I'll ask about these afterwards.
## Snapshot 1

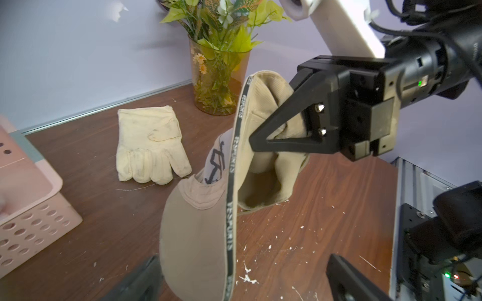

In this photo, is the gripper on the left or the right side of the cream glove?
Right
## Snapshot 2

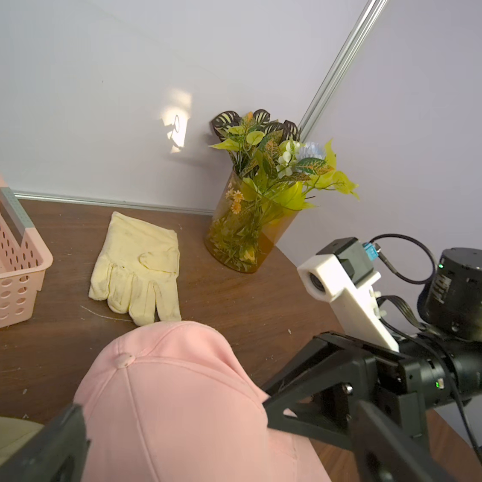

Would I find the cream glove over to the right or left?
Left
